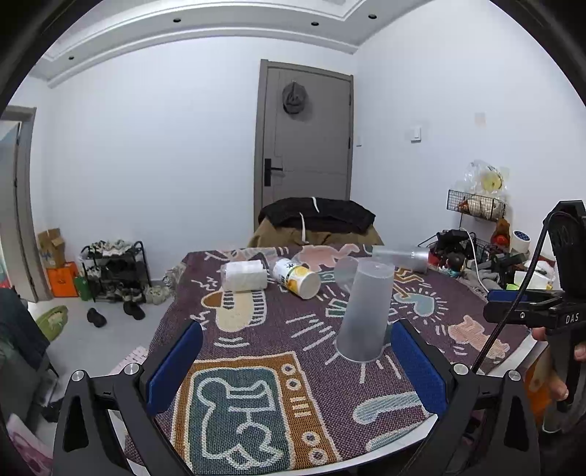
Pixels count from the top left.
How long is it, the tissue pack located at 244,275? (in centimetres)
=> 10.7 centimetres
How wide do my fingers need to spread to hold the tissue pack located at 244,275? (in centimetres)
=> 7.2 centimetres
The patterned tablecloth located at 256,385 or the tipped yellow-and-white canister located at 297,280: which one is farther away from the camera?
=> the tipped yellow-and-white canister
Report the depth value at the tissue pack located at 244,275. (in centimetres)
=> 49.3 centimetres
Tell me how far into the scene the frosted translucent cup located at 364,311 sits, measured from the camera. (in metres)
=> 0.297 metres
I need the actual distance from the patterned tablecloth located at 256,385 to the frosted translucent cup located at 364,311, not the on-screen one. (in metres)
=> 0.181 metres
